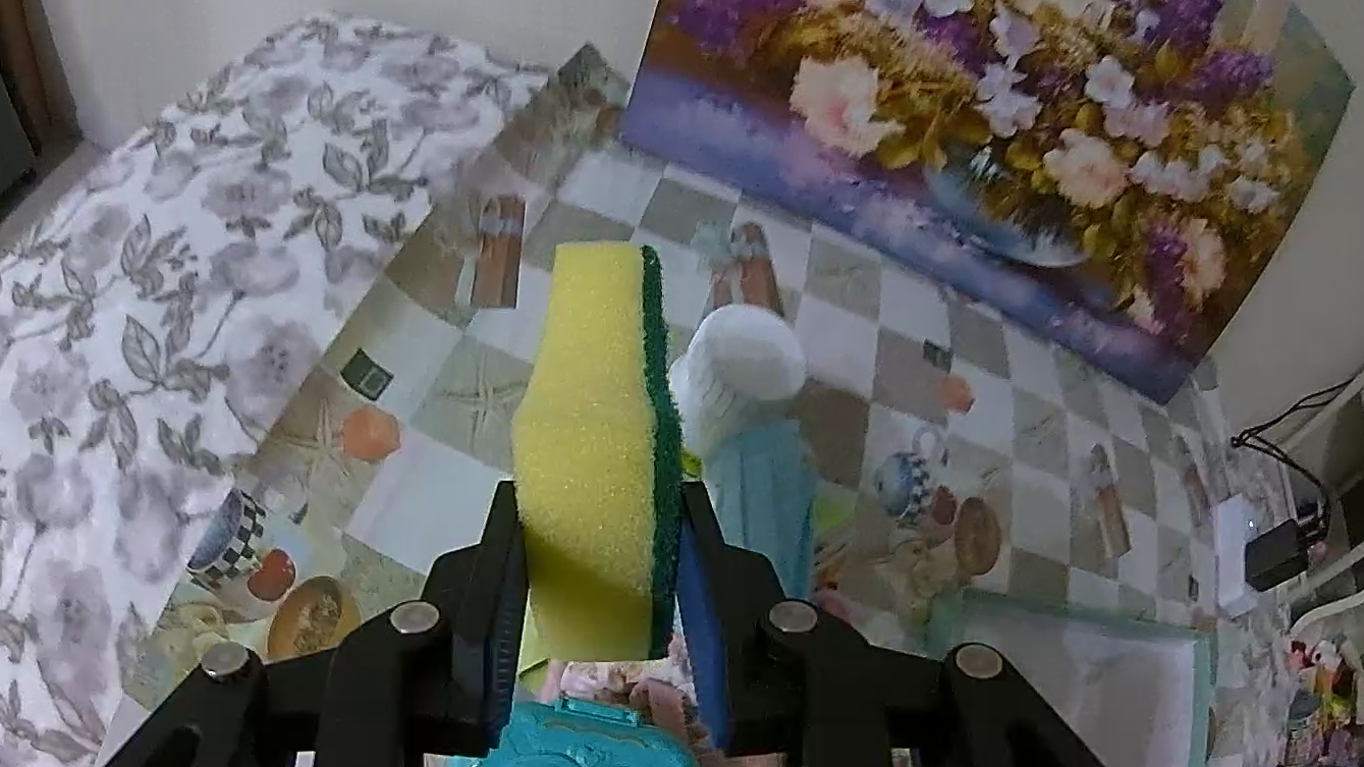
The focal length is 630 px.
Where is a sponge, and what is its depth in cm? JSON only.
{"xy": [594, 429], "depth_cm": 10.2}
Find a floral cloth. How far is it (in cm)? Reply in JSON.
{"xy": [118, 466], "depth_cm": 26.7}
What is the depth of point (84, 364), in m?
0.29
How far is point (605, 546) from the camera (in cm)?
10.7
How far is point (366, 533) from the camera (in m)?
0.28
